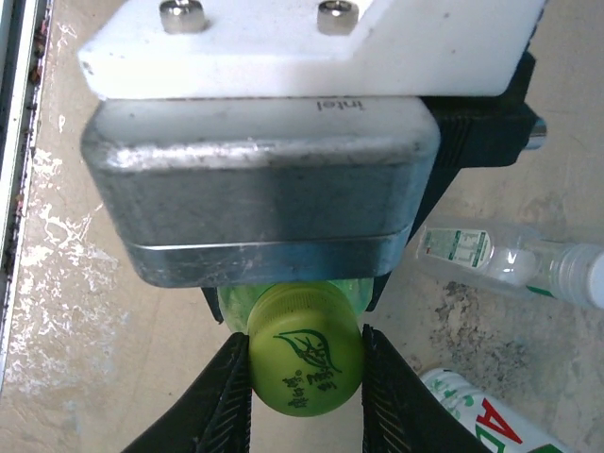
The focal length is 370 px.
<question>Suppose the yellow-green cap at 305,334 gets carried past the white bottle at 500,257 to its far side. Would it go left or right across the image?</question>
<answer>right</answer>
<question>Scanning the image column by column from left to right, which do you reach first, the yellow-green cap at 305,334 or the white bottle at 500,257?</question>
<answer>the yellow-green cap</answer>
